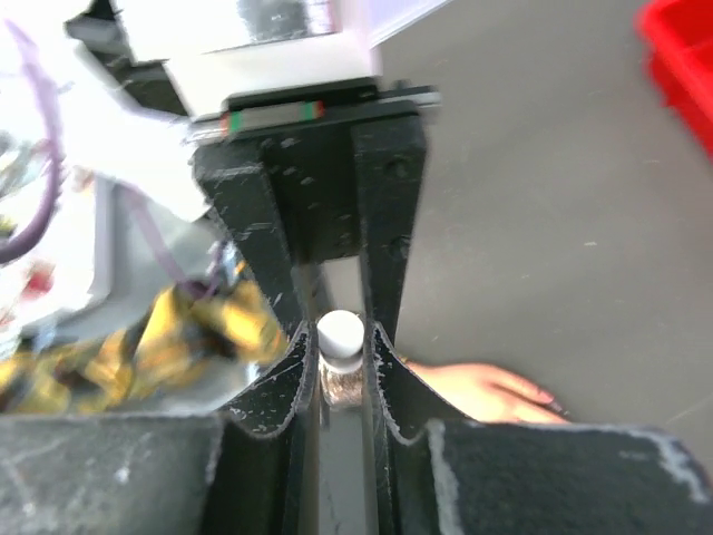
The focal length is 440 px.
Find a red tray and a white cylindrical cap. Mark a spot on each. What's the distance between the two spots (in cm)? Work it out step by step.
Red tray: pixel (676, 27), depth ~ 42.9 cm
White cylindrical cap: pixel (340, 328), depth ~ 13.6 cm
Gap in the image plane ~ 41.4 cm
Depth gap = 42.9 - 13.6 = 29.3 cm
Straight-line distance = sqrt(gap in the image plane**2 + depth gap**2) = sqrt(41.4**2 + 29.3**2) = 50.7 cm
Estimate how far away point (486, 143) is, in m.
0.518
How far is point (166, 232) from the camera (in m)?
0.676
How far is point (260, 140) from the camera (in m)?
0.130
